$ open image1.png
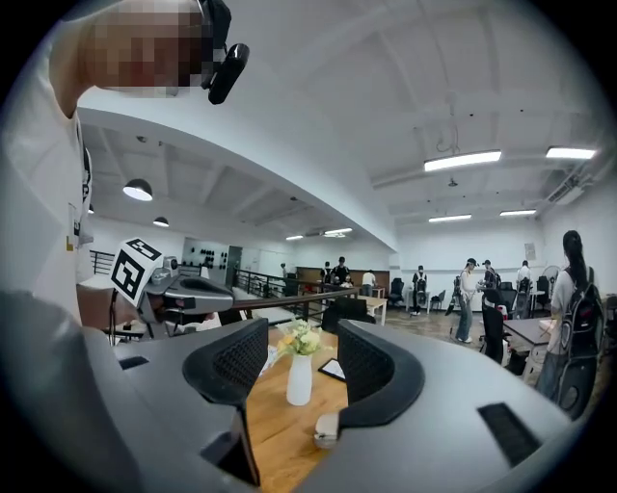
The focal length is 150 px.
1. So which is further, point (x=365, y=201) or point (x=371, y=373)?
Point (x=365, y=201)
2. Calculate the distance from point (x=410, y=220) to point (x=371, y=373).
19.6 feet
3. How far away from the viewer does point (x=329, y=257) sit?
21.7 feet
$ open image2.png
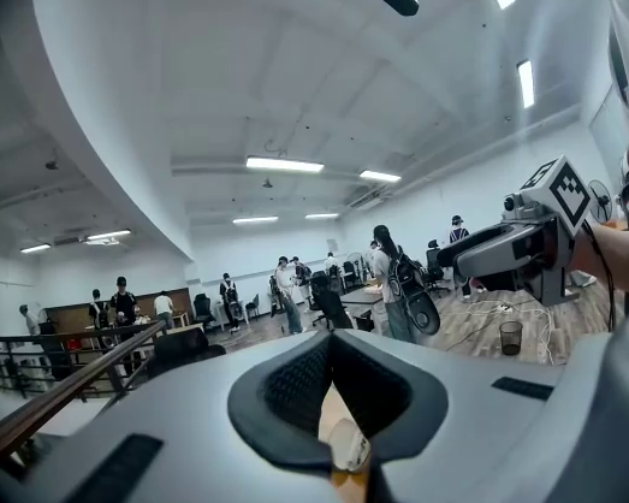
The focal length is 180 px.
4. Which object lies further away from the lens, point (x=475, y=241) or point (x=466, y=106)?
Point (x=466, y=106)
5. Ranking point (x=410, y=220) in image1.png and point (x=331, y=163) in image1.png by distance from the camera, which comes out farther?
Point (x=410, y=220) in image1.png
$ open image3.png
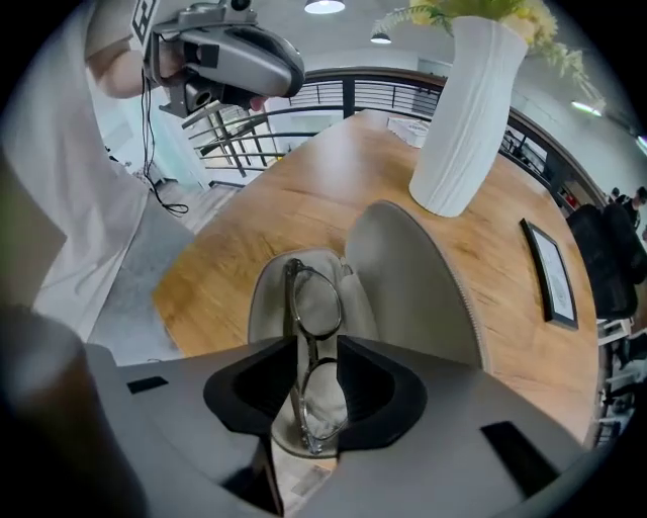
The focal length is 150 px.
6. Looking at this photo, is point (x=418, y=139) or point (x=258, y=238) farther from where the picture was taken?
Point (x=418, y=139)
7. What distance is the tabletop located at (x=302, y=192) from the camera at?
0.8 feet
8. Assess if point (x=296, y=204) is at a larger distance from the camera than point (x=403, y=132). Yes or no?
No
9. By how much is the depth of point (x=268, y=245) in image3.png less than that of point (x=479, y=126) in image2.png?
8.1 feet
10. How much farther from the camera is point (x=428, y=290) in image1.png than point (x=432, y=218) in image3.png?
12.8 feet
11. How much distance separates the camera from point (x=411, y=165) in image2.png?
13.4 feet
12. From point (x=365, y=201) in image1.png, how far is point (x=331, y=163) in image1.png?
4.2 feet
